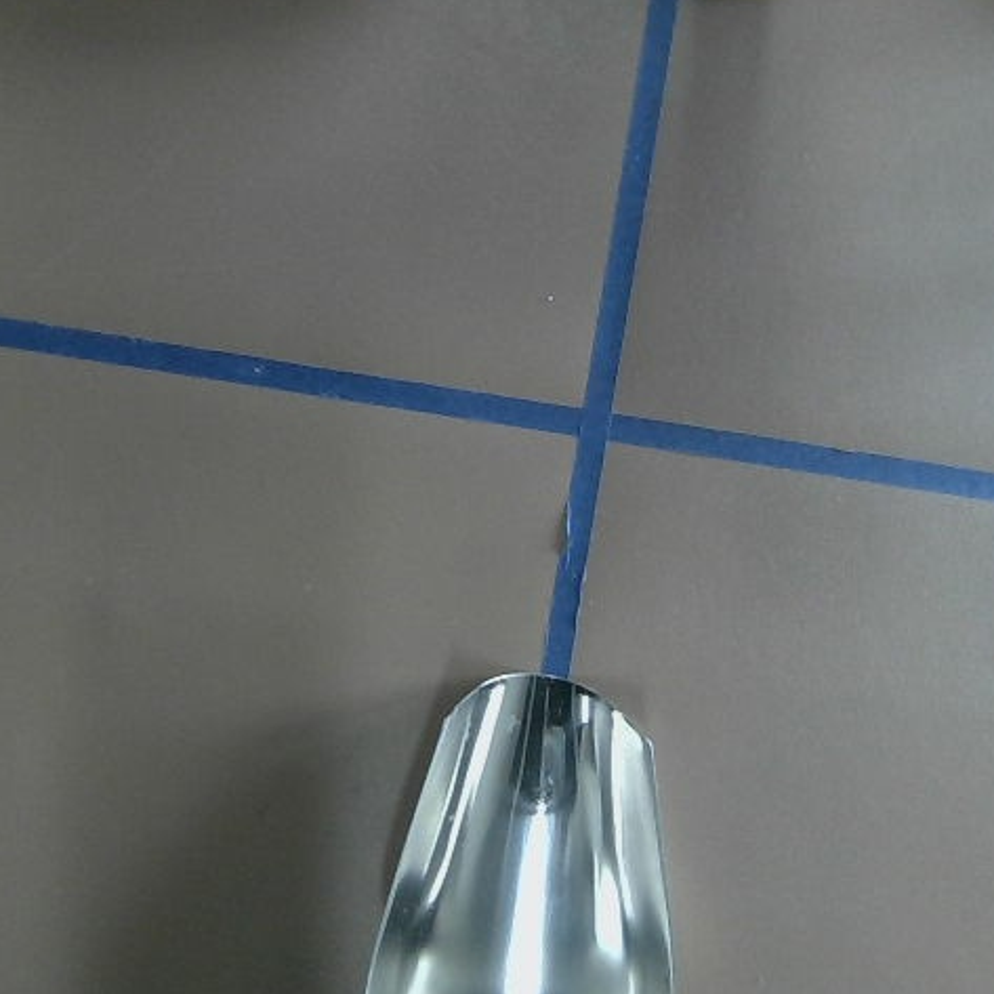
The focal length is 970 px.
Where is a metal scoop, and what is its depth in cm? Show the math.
Pixel: (526, 894)
Edge pixels: (408, 836), (658, 836)
Size in the image = 658 - 408 = 250 px
True size ≈ 8.5 cm
Distance = focal length × true size / size in the image = 970 × 8.5 / 250 = 33.0 cm
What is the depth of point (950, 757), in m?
0.35
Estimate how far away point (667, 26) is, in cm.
34.1
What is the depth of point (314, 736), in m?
0.34
